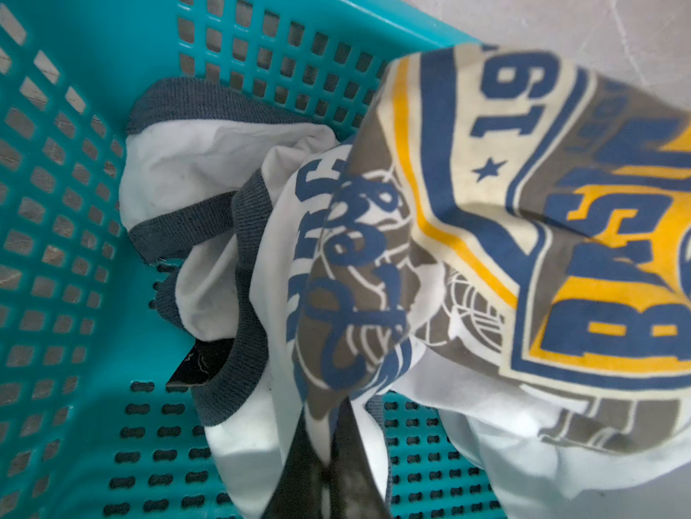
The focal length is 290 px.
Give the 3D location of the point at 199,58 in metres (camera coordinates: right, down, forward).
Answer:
(-0.064, -0.082, 0.120)

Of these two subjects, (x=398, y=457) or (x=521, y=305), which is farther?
(x=398, y=457)

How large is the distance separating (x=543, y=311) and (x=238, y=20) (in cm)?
14.2

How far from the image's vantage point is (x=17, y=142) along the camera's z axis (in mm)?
82

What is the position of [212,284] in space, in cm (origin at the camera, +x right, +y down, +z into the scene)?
(-5.5, 1.0, 11.6)

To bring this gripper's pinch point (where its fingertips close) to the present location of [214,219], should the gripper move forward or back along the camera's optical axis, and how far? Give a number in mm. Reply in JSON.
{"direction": "forward", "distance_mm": 24}

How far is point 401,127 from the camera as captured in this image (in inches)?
2.48

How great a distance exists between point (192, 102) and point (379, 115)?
100 millimetres

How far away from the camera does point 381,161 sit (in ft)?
0.219

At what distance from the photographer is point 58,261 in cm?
10.4

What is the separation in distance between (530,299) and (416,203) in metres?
0.037

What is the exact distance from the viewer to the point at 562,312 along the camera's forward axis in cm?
7.6

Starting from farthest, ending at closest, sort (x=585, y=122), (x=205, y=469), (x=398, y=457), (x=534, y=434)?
1. (x=398, y=457)
2. (x=205, y=469)
3. (x=534, y=434)
4. (x=585, y=122)

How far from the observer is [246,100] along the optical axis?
0.426 ft

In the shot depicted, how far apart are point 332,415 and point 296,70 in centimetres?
13.2

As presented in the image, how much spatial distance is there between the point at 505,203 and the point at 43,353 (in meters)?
0.157

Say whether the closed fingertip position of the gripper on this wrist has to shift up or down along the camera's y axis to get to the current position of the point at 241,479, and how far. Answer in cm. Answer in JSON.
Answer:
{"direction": "down", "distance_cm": 4.2}

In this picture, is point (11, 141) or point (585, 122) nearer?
point (585, 122)

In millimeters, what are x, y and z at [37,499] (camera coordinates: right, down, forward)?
(-114, 83, 101)

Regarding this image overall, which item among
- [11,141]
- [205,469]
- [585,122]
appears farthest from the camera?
[205,469]

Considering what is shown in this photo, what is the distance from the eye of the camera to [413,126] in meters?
0.063

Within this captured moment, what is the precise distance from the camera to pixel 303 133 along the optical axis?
0.450 feet

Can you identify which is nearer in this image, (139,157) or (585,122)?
(585,122)

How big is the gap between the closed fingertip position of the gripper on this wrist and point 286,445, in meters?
0.017

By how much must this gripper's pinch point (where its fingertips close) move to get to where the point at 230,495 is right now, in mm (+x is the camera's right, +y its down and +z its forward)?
(-44, 48, 30)

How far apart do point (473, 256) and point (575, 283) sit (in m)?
0.024

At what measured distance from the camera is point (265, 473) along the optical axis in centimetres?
12.8
